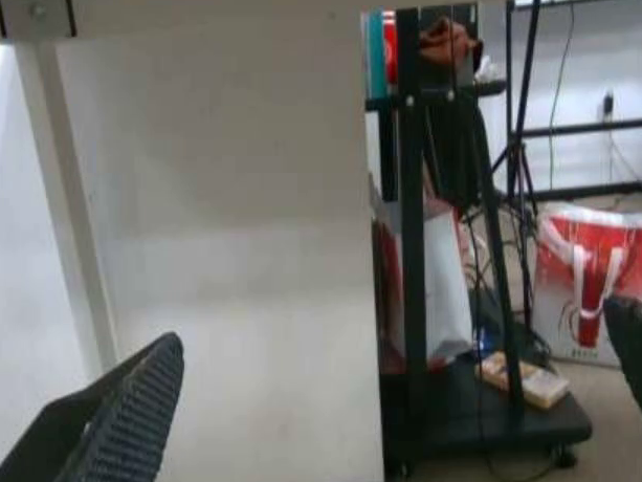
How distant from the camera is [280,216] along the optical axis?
2.737 ft

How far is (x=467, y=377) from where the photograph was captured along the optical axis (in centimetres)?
115.4

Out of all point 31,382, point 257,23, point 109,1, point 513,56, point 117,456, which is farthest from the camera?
point 513,56

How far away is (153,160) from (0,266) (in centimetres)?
30.1

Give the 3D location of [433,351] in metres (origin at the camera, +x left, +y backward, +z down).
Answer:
(-0.249, -1.102, 0.184)

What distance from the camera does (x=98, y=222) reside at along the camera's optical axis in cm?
84.1

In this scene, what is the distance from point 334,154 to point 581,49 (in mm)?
2452

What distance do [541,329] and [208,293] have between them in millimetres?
941

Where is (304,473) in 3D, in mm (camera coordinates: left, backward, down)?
(28, -928, 324)

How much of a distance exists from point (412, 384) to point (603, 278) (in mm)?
592

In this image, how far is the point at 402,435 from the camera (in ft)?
3.28

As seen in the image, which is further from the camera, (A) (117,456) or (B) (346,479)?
(B) (346,479)

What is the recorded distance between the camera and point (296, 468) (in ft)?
3.04

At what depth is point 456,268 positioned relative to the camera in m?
1.11

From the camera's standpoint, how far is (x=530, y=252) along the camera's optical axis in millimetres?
1734

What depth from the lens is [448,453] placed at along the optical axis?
971mm

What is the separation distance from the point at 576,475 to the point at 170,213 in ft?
2.80

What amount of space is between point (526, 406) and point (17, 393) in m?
0.98

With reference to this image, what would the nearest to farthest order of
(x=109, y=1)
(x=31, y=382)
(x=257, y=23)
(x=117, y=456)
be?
(x=117, y=456) < (x=109, y=1) < (x=257, y=23) < (x=31, y=382)

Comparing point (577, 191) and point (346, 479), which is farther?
point (577, 191)

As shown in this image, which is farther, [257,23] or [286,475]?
[286,475]

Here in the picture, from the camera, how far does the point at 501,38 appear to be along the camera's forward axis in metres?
2.64

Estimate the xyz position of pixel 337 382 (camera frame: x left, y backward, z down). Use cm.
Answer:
(-3.2, -89.2, 19.0)
